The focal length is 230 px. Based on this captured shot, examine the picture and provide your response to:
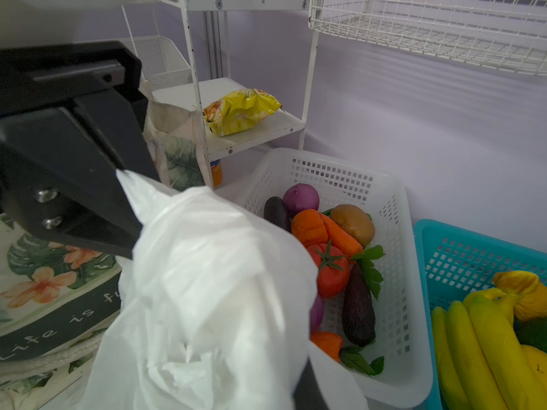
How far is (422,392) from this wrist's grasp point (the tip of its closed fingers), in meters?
0.197

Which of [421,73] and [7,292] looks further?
[421,73]

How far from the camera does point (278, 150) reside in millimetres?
466

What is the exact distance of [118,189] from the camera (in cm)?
9.1

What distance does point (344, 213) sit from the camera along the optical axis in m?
0.423

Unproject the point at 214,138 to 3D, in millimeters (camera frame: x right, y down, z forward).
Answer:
(-95, -102, 372)

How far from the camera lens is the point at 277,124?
1.381 ft

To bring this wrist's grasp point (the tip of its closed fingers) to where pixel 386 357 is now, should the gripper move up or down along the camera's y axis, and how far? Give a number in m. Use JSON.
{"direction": "down", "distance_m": 0.114}

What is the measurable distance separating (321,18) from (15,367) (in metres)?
0.473

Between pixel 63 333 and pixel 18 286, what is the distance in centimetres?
8.1

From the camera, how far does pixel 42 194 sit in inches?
3.72

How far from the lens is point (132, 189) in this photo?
0.085m

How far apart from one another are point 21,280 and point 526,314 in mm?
552

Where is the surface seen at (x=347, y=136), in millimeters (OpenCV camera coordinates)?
(170, -148, 518)

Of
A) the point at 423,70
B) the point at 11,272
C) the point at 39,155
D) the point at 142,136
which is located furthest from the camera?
the point at 423,70

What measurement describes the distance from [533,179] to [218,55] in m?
0.771

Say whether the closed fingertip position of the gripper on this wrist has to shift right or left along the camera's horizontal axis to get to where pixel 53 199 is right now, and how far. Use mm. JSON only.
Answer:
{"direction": "left", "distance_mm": 94}

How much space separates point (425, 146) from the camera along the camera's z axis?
1.357 ft

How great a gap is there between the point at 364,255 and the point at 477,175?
0.799 feet

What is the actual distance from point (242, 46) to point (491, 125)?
0.587 metres

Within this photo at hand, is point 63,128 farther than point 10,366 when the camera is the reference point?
No

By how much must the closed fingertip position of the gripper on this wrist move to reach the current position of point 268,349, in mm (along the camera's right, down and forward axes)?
(-2, -16, -40)

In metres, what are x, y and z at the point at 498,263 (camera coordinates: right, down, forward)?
(0.335, 0.082, 0.334)

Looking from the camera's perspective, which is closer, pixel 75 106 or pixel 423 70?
pixel 75 106

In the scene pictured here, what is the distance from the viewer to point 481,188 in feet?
1.245

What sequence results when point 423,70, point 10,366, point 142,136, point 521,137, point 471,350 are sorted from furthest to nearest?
point 423,70
point 521,137
point 471,350
point 10,366
point 142,136

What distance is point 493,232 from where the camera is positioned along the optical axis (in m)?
0.394
